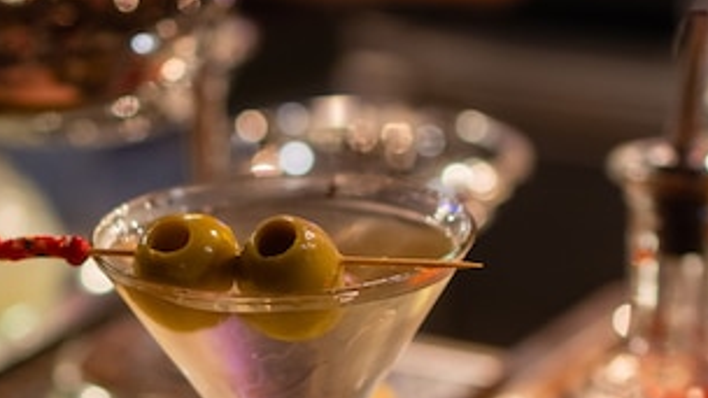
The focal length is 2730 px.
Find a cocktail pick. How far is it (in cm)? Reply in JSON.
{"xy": [87, 252], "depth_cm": 65.1}
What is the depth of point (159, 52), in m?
0.823
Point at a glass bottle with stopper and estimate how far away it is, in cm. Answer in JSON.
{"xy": [671, 389], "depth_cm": 78.7}
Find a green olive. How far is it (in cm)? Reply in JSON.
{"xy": [292, 275], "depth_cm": 63.5}
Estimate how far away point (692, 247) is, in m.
0.767
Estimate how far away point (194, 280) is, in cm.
64.3
